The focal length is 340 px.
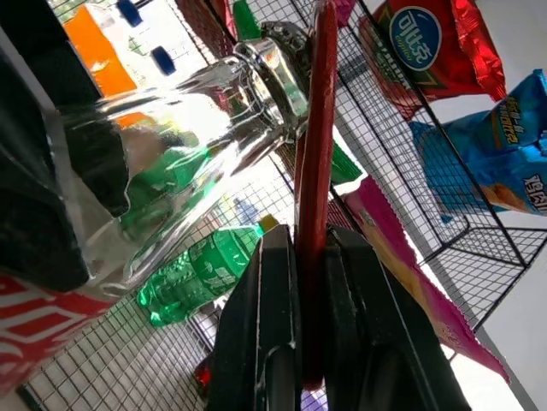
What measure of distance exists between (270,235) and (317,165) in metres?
0.021

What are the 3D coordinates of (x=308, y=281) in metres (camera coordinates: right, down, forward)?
(0.009, 0.017, 0.074)

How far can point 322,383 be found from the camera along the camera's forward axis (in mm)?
71

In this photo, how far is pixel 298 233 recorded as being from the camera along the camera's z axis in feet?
0.253

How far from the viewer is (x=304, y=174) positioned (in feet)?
0.256

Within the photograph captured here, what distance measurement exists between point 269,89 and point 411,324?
0.077 m

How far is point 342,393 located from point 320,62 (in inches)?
2.80

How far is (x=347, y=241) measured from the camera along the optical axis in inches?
3.04

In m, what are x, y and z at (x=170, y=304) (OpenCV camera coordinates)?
(-0.100, 0.099, 0.339)

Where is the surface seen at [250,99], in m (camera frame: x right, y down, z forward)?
(-0.006, -0.033, 0.106)

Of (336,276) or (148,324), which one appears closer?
(336,276)

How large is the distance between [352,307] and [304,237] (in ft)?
0.062

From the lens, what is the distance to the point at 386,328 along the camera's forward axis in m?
0.059

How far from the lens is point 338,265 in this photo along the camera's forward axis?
0.072m

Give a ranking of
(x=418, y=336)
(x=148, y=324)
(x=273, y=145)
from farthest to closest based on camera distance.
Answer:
(x=148, y=324), (x=273, y=145), (x=418, y=336)

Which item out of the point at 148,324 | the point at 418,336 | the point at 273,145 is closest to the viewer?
the point at 418,336

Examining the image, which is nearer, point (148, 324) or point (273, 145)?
point (273, 145)

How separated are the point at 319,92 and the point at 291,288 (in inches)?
1.78

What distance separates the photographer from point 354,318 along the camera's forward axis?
6.2 cm

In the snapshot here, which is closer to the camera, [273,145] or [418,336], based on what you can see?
[418,336]

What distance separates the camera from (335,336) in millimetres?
61

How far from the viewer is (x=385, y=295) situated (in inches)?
2.53

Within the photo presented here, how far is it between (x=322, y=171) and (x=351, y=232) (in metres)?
0.017
